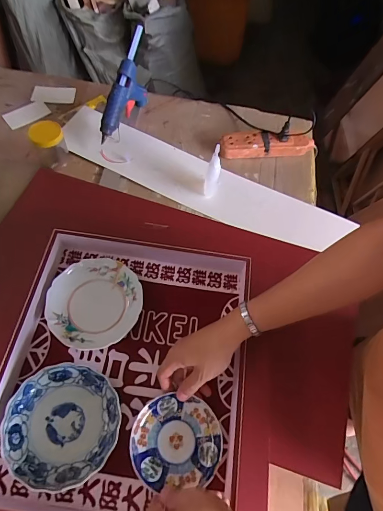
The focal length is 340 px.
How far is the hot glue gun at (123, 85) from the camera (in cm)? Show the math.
Endpoints: (143, 29), (101, 135)
Physical span ≈ 23.7 cm
Apparent span = √((143 − 101)² + (135 − 29)²) = 114 px
Distance = focal length × physical span / apparent span = 340 × 23.7 / 114 = 70.7 cm
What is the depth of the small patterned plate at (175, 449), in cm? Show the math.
Endpoints: (173, 392), (173, 486)
Physical span ≈ 12.8 cm
Apparent span = 486 − 392 = 94 px
Distance = focal length × physical span / apparent span = 340 × 12.8 / 94 = 46.3 cm
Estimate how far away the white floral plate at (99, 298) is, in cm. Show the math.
Endpoints: (44, 305), (142, 305)
Physical span ≈ 15.7 cm
Apparent span = 142 − 44 = 98 px
Distance = focal length × physical span / apparent span = 340 × 15.7 / 98 = 54.5 cm
